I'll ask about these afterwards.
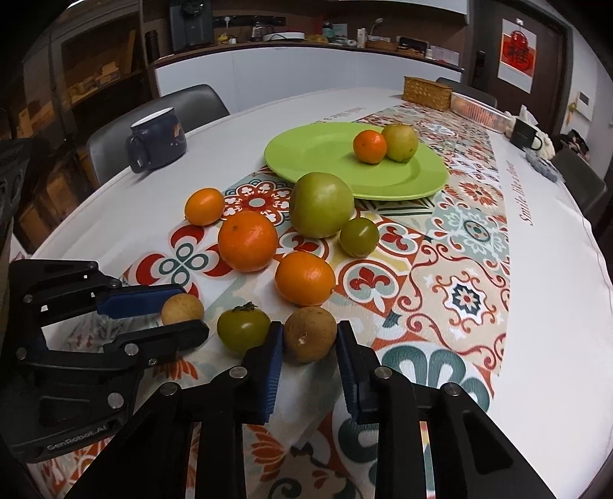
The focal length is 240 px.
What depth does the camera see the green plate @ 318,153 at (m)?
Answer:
Roughly 0.275 metres.
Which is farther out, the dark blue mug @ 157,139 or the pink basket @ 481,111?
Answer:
The pink basket, I'd say.
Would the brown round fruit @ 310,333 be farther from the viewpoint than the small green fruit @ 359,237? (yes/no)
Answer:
No.
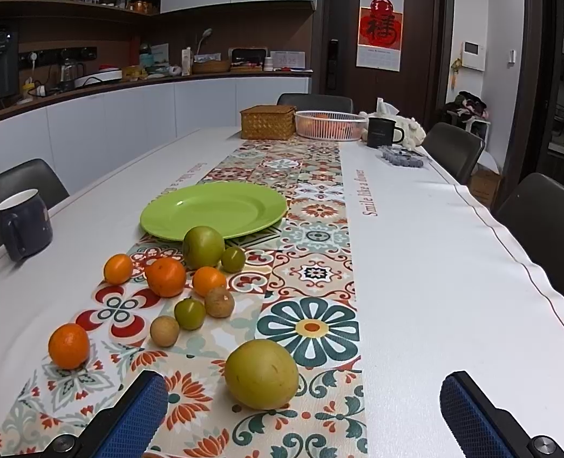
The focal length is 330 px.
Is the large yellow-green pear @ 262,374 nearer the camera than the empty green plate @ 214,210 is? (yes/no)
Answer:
Yes.
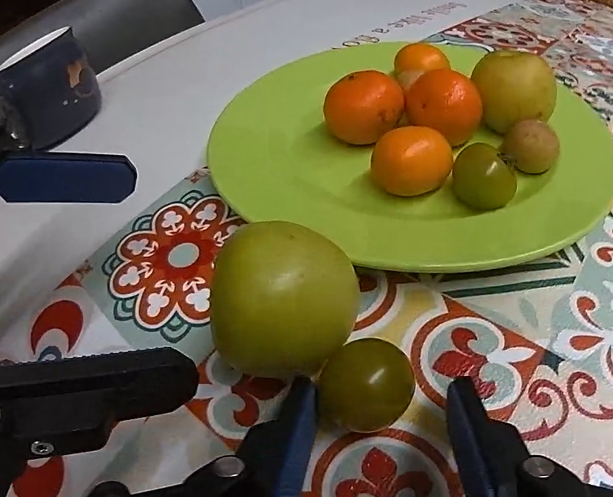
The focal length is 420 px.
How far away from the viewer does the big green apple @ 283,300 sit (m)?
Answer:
That's 0.109 metres.
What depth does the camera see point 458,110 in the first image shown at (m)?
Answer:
About 0.582 metres from the camera.
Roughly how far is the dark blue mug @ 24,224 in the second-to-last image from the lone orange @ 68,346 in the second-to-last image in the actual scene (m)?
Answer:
It comes to 0.284 metres.
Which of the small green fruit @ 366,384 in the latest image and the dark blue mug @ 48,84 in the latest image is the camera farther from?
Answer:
Looks like the dark blue mug.
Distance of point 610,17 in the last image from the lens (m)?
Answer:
0.434 metres from the camera.
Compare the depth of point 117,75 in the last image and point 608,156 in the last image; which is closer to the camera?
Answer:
Point 608,156 in the last image, it seems.
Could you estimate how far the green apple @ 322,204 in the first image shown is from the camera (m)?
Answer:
Maybe 0.150 metres.
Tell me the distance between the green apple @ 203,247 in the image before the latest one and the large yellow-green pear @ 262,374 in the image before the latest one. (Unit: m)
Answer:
Around 0.185 metres, point to point.
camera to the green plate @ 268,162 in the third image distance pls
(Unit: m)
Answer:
Somewhere near 0.203 metres.
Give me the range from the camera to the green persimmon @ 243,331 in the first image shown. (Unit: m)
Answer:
Roughly 0.110 metres.
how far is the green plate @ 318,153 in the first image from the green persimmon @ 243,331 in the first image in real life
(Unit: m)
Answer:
I get 0.242 metres.
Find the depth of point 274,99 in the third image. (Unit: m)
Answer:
Roughly 0.246 metres from the viewpoint.
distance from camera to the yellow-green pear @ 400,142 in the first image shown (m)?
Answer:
The camera is 0.233 metres from the yellow-green pear @ 400,142 in the first image shown.
